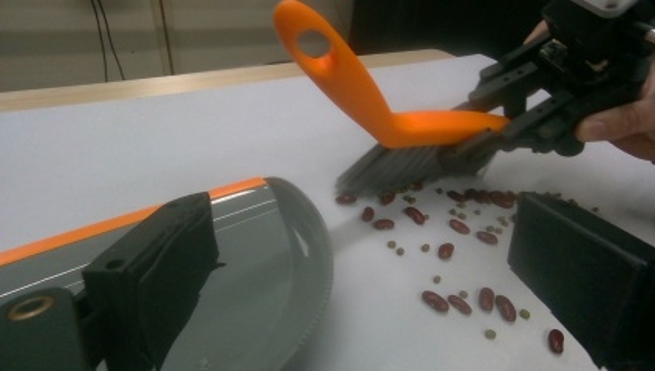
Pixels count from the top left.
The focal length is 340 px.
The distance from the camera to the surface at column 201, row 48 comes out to 138.5 cm.
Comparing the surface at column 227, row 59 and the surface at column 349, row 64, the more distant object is the surface at column 227, row 59.
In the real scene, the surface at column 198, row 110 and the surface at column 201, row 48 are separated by 122.1 cm, point to point.
